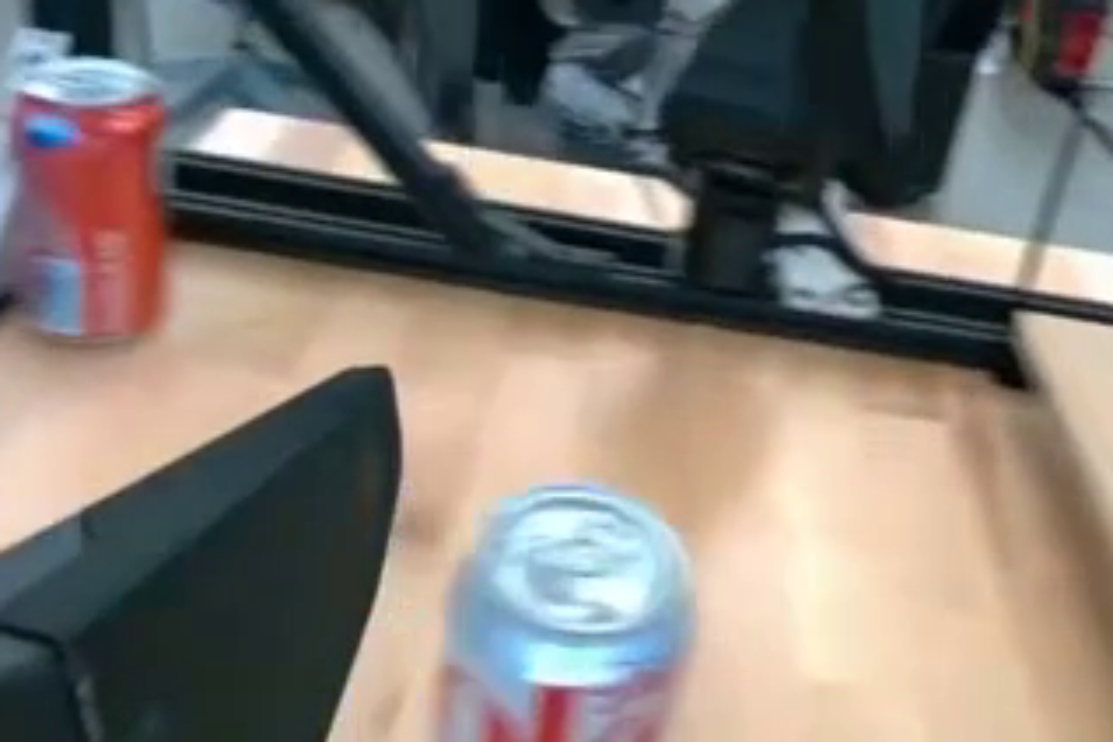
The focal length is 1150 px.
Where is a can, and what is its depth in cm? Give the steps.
Location: (568, 617)
Edge pixels: (447, 665), (673, 693)
Size in pixels = √((673 - 447)² + (693 - 665)²) = 228 px
True size ≈ 5.5 cm
Depth = focal length × true size / size in pixels = 1150 × 5.5 / 228 = 27.7 cm
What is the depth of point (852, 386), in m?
0.617
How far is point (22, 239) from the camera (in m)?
0.507
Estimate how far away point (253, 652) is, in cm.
7.8
